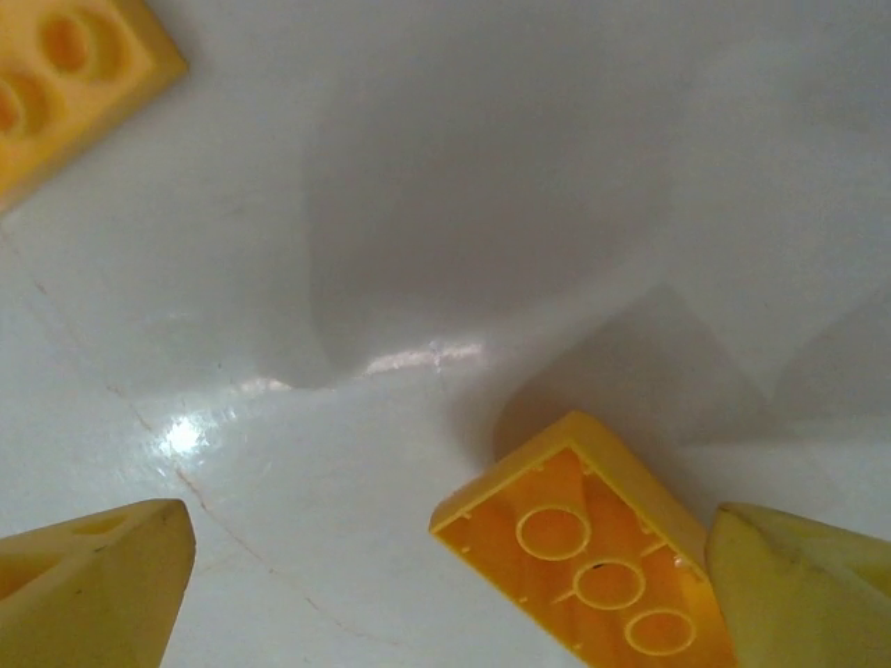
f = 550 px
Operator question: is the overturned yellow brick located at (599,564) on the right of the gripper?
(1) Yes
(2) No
1
